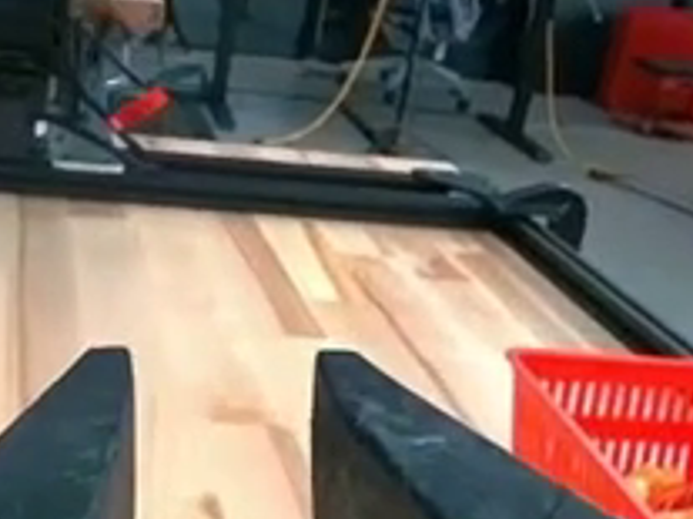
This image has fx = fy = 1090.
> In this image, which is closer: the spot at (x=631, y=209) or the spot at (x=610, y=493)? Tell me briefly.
The spot at (x=610, y=493) sits closer.
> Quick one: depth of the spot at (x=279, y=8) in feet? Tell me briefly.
Around 14.8 feet.
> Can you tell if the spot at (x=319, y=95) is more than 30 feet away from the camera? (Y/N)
N
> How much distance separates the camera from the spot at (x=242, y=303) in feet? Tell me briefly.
About 2.0 feet from the camera.
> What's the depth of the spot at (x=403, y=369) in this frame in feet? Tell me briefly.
It's 1.9 feet away.
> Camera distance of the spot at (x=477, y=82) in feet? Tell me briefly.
It's about 16.9 feet away.
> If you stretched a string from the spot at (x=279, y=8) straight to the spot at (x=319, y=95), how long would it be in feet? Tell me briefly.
Around 1.3 feet, point to point.
